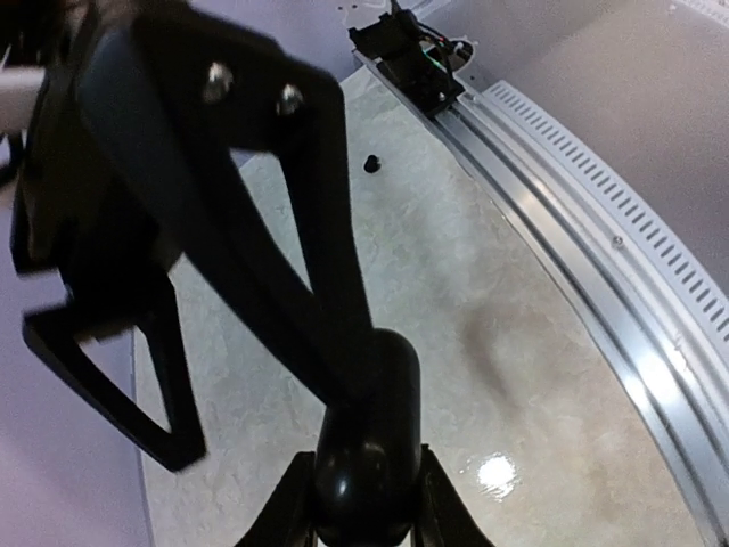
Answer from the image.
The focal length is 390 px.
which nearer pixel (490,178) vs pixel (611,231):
pixel (611,231)
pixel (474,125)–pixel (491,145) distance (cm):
4.4
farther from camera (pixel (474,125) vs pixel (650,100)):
pixel (474,125)
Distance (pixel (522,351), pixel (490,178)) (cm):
20.2
